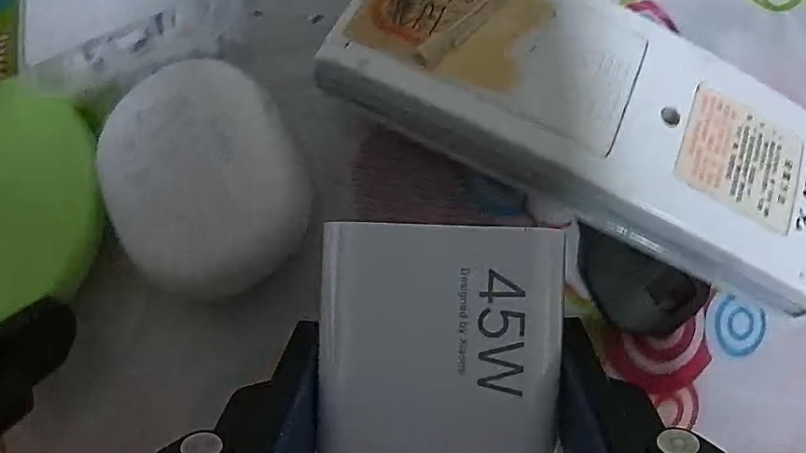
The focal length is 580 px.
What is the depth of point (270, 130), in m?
0.12
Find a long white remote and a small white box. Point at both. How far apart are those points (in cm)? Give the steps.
Long white remote: pixel (523, 75), depth: about 11.1 cm
Small white box: pixel (440, 333), depth: about 9.6 cm
Difference across the image: about 5.0 cm
Depth difference = 11.1 - 9.6 = 1.5 cm
Straight-line distance = sqrt(difference across the image^2 + depth difference^2) = sqrt(5.0^2 + 1.5^2) = 5.2 cm
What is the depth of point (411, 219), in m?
0.13
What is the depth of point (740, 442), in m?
0.12
